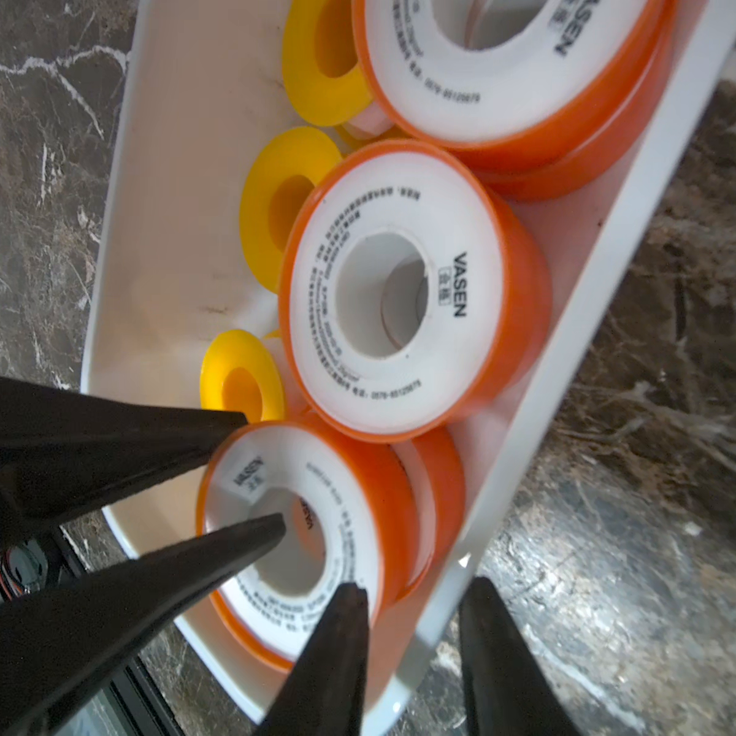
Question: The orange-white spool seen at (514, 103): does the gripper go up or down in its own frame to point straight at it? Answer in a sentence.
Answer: In gripper coordinates, the vertical direction toward the orange-white spool seen at (514, 103) is up.

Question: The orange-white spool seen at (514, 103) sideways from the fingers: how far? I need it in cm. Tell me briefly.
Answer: Close to 2.2cm to the right.

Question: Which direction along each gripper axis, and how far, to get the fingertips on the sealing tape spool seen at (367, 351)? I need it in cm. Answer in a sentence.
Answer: The gripper should go 1.3cm to the left, 4.1cm up and 4.0cm forward.

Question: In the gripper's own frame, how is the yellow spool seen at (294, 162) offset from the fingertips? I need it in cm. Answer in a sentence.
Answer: Using the gripper's own axes, the move from the fingertips to the yellow spool seen at (294, 162) is 4.6cm to the left, 8.2cm up and 10.7cm forward.

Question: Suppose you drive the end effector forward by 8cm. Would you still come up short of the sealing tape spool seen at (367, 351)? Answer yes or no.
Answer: No

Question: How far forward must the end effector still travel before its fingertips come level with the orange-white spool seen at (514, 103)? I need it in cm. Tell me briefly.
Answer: 4.3cm.

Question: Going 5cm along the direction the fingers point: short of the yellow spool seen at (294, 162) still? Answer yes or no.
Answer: Yes

